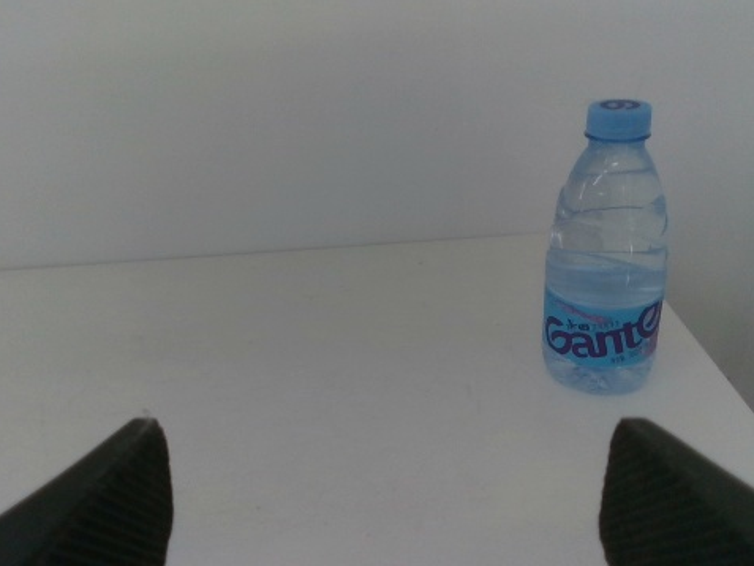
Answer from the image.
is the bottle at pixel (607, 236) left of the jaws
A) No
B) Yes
A

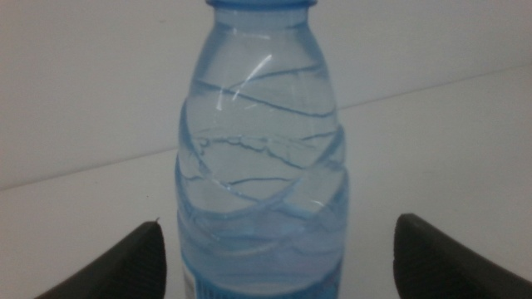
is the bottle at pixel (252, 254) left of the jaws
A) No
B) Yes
B

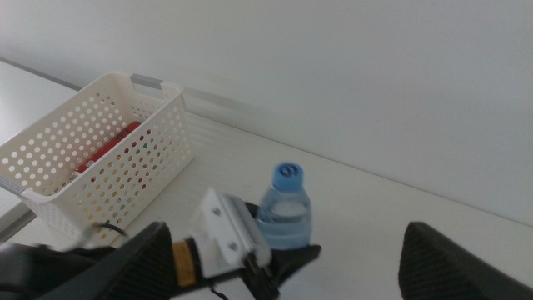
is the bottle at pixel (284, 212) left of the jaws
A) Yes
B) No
B

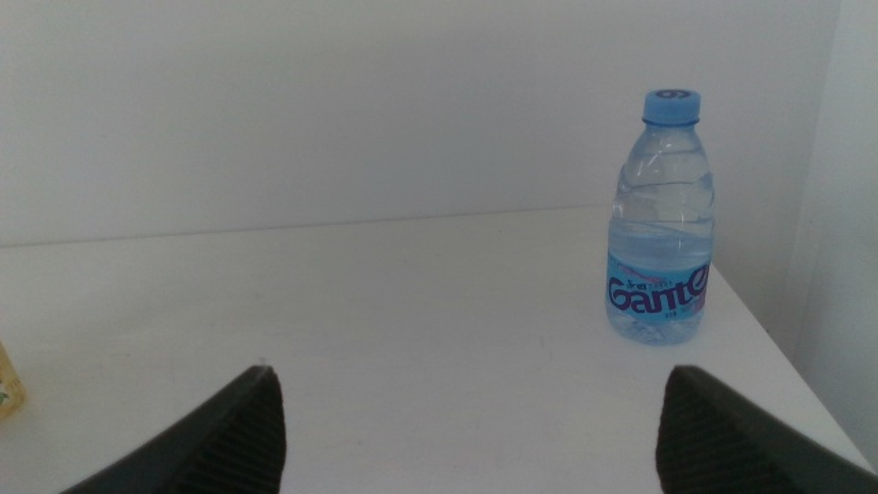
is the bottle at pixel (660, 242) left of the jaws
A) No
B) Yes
A

